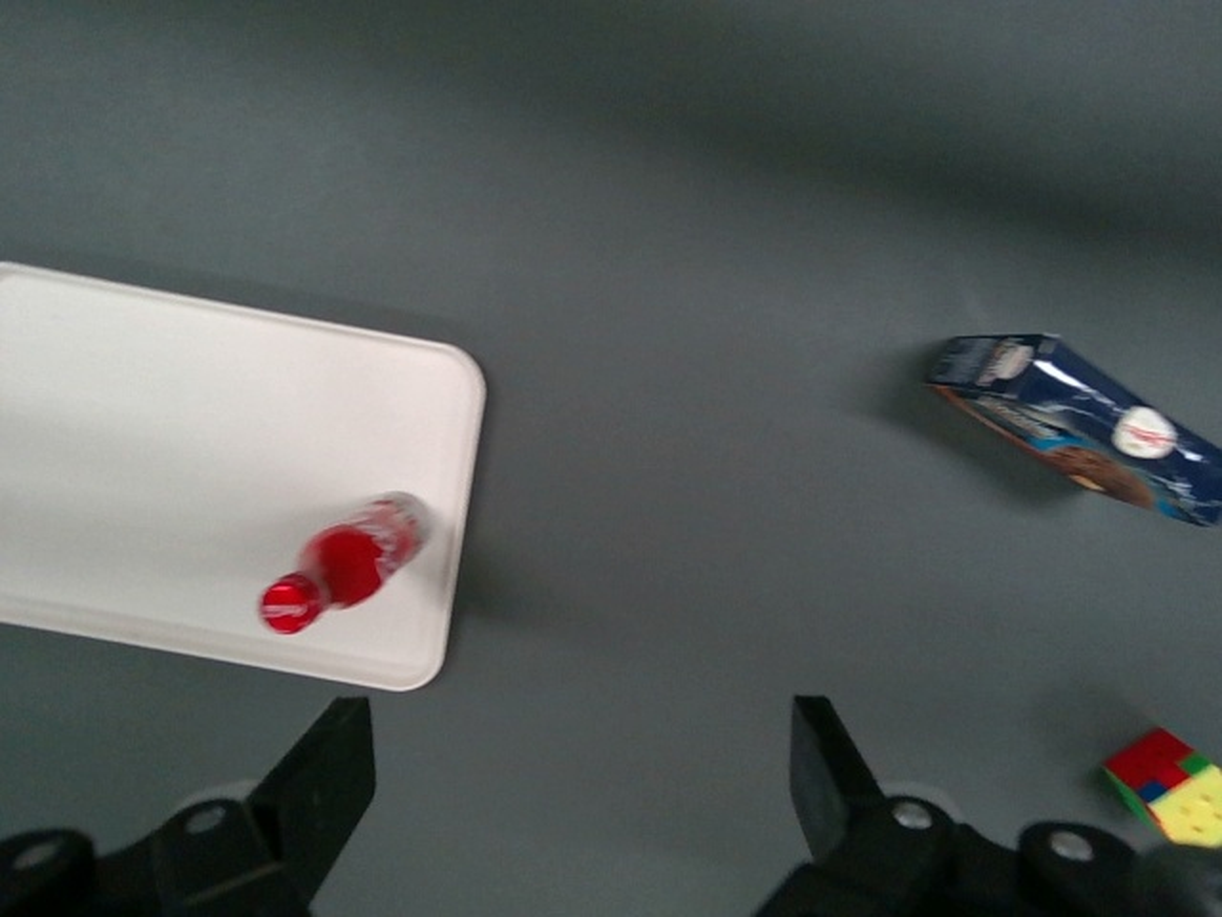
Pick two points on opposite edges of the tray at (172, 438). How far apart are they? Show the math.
True span ~ 26.7 cm
Opposite edges: (189, 653), (249, 309)
Span in pixels = sqrt((249 - 189)**2 + (653 - 309)**2) = 349 px
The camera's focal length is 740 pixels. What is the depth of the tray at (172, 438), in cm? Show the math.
Distance from the camera = focal length * true span / span in pixels = 740 * 26.7 / 349 = 56.6 cm
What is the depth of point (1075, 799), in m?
0.593
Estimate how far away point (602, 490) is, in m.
0.554
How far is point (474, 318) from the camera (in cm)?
53.5
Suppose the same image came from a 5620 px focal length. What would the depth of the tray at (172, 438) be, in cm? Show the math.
Distance from the camera = focal length * true span / span in pixels = 5620 * 26.7 / 349 = 430.0 cm
